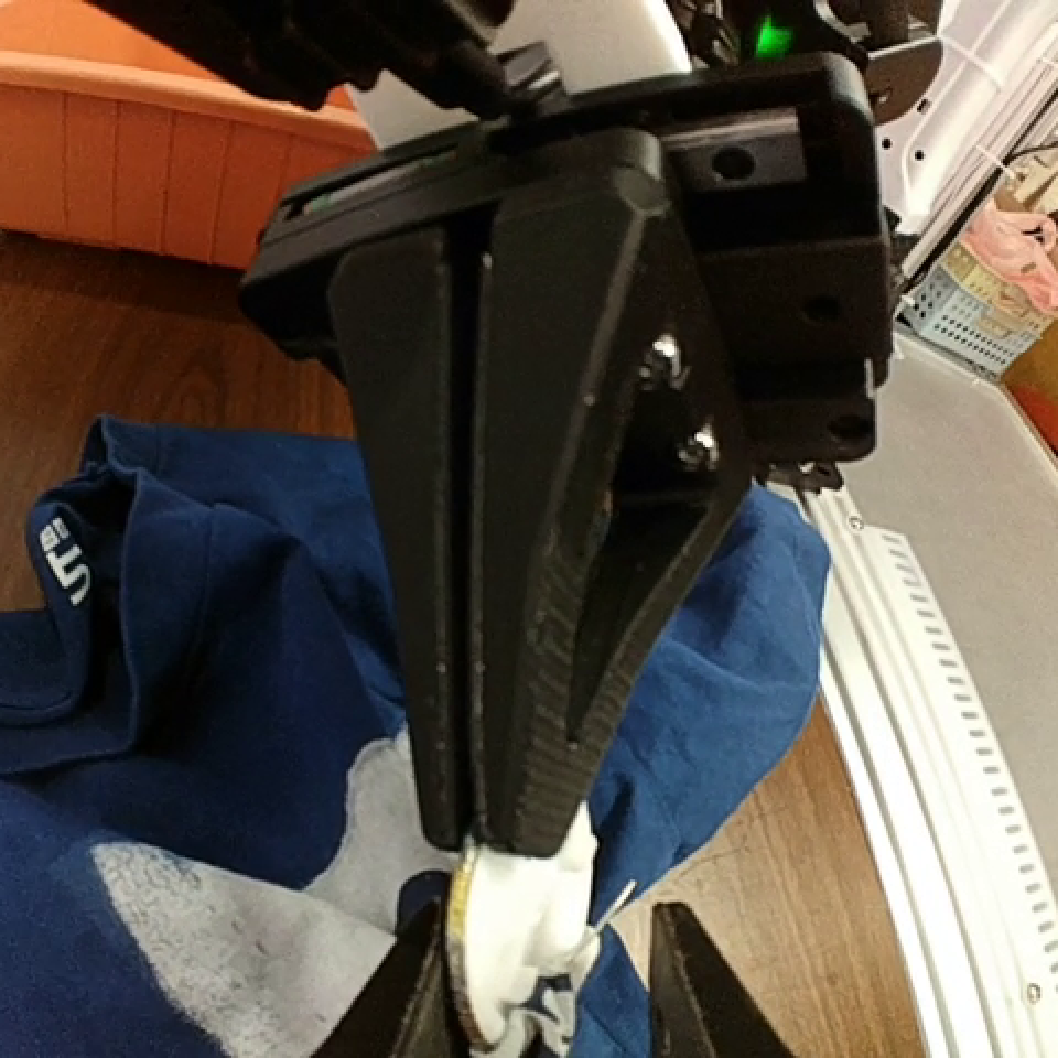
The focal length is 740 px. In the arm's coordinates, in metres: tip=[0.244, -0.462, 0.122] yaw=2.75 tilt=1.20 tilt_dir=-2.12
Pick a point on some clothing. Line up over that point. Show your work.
Clothing: pixel (124, 805)
Spot straight below the gripper: (555, 935)
Error right in the image ≈ -0.076 m
Error up in the image ≈ 0.030 m
Image right, in the arm's axes = (cos(yaw), sin(yaw)) = (cos(2.75), sin(2.75)) = (-0.924, 0.382)
Image up, in the arm's axes = (-sin(yaw), cos(yaw)) = (-0.382, -0.924)
Move = error right * image right + error up * image up = -0.076 * (-0.924, 0.382) + 0.030 * (-0.382, -0.924) = (0.059, -0.057) m
Goal = tip + move = (0.244, -0.462) + (0.059, -0.057) = (0.303, -0.519) m
Distance to move = sqrt(0.059^2 + (-0.057)^2) = 0.082 m
Lined up before the move (within 0.02 m)? 0.082 >= 0.02, so no
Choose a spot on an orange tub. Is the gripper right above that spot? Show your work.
Orange tub: pixel (111, 142)
Spot straight below the gripper: (555, 935)
Error right in the image ≈ -0.189 m
Error up in the image ≈ 0.265 m
Image right, in the arm's axes = (cos(yaw), sin(yaw)) = (cos(2.75), sin(2.75)) = (-0.924, 0.382)
Image up, in the arm's axes = (-sin(yaw), cos(yaw)) = (-0.382, -0.924)
Move = error right * image right + error up * image up = -0.189 * (-0.924, 0.382) + 0.265 * (-0.382, -0.924) = (0.073, -0.317) m
Goal = tip + move = (0.244, -0.462) + (0.073, -0.317) = (0.317, -0.779) m
Distance to move = sqrt(0.073^2 + (-0.317)^2) = 0.325 m
Lined up (within 0.02 m)? 0.325 >= 0.02, so no
